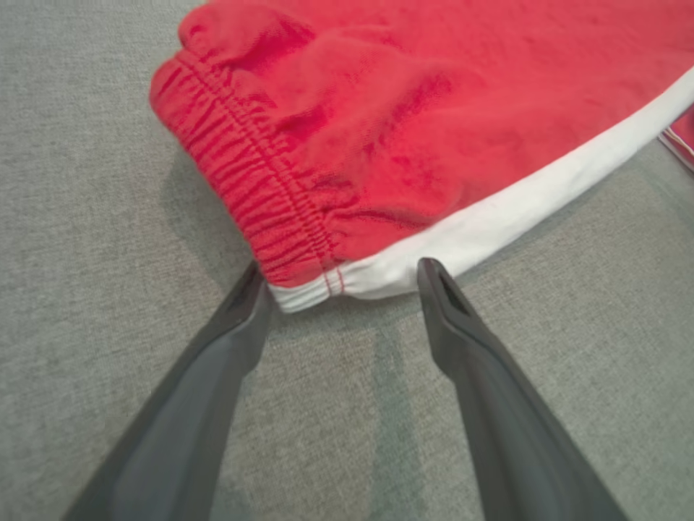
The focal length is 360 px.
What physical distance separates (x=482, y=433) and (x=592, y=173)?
0.120m

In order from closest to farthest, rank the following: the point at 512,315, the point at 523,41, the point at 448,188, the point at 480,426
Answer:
the point at 480,426, the point at 448,188, the point at 512,315, the point at 523,41

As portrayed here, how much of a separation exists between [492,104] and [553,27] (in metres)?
0.077

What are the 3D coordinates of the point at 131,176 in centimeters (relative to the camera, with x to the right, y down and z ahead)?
(-7.6, -3.0, 12.0)

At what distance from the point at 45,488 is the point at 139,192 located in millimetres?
87

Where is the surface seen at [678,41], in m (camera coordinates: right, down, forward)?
(0.177, -0.117, 0.177)

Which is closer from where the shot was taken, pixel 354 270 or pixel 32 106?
pixel 354 270

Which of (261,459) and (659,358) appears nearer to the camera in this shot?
(261,459)

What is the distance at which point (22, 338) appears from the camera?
86 millimetres

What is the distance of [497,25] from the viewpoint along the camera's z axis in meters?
0.163

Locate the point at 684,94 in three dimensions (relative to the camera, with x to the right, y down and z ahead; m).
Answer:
(0.159, -0.078, 0.159)

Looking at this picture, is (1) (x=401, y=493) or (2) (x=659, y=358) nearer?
(1) (x=401, y=493)

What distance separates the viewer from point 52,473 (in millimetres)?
76

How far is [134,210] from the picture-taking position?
0.372 ft

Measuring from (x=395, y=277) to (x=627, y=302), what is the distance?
0.138 metres

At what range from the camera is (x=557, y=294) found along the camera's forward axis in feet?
0.510

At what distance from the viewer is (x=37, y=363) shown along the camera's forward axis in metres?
0.085

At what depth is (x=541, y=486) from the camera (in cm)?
5.4

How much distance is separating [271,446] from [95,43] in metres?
0.189

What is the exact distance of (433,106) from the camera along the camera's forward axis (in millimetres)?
129

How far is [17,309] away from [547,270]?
0.194 metres

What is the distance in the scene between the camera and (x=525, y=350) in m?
0.136

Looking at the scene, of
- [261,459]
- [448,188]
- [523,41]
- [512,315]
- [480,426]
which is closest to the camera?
[480,426]
